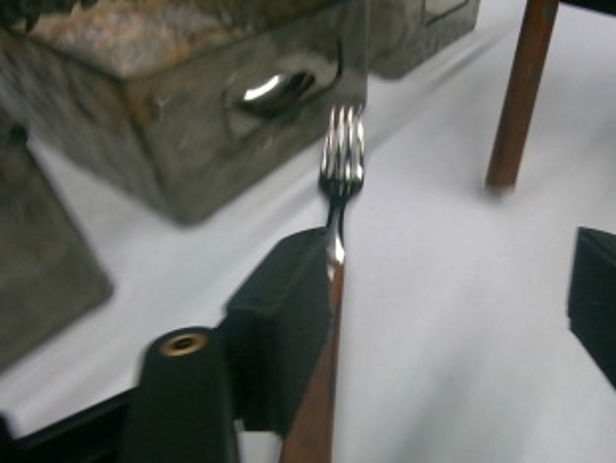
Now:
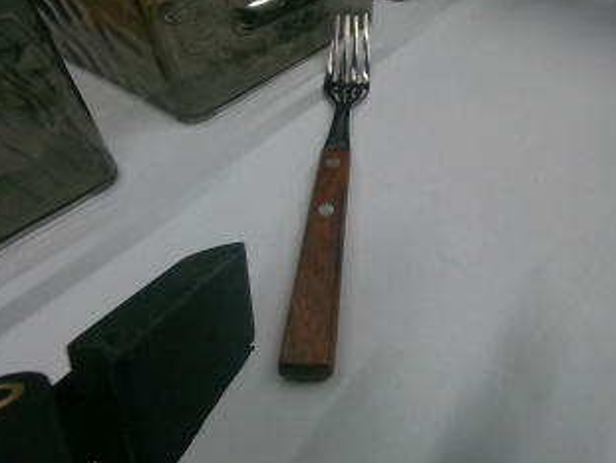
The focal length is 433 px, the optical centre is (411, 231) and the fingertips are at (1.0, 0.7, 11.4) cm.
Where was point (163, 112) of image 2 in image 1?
[160, 215]
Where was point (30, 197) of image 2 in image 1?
[27, 323]
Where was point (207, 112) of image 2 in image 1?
[204, 214]
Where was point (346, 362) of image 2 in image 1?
out of view
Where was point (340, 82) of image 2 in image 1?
[335, 177]
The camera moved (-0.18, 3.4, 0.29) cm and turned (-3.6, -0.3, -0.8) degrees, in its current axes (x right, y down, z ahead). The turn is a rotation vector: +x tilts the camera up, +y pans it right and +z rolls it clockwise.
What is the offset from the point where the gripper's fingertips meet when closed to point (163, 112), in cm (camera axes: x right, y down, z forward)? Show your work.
In image 1: (160, 215)
Lens distortion: small
Without the rotation = (160, 215) rotated by (3.6, 0.3, 0.8) degrees = (162, 184)
Disparity in y = 184 - 112 = 72 px
Pixels from centre = 184 - 231 = -47 px
Depth = (focal length * move down - pixels from centre * move ahead) / disparity = (433 * 3.4 - (-47) * 0.29) / 72 = (1472.2 - (-13.63)) / 72 = 1485.83 / 72 = 20.6 cm
Right of the camera = (x - centre x) * depth / focal length = (163 - 411) * 20.6 / 433 = -11.8 cm
Down from the camera = (y - centre y) * depth / focal length = (112 - 231) * 20.6 / 433 = -5.7 cm
Offset = (right, down, depth) - fingertips = (-11.8, -5.7, 20.6) - (1.0, 0.7, 11.4) = (-12.8, -6.4, 9.2) cm
Is that point where the fingertips would close? no
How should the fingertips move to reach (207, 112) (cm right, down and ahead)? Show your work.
In image 1: (204, 214)
Lens distortion: small
Without the rotation = (204, 214) rotated by (3.6, 0.3, 0.8) degrees = (206, 184)
Disparity in y = 184 - 112 = 72 px
Pixels from centre = 184 - 231 = -47 px
Depth = (focal length * move down - pixels from centre * move ahead) / disparity = (433 * 3.4 - (-47) * 0.29) / 72 = (1472.2 - (-13.63)) / 72 = 1485.83 / 72 = 20.6 cm
Right of the camera = (x - centre x) * depth / focal length = (207 - 411) * 20.6 / 433 = -9.7 cm
Down from the camera = (y - centre y) * depth / focal length = (112 - 231) * 20.6 / 433 = -5.7 cm
Offset = (right, down, depth) - fingertips = (-9.7, -5.7, 20.6) - (1.0, 0.7, 11.4) = (-10.7, -6.4, 9.2) cm
Is that point where the fingertips would close? no
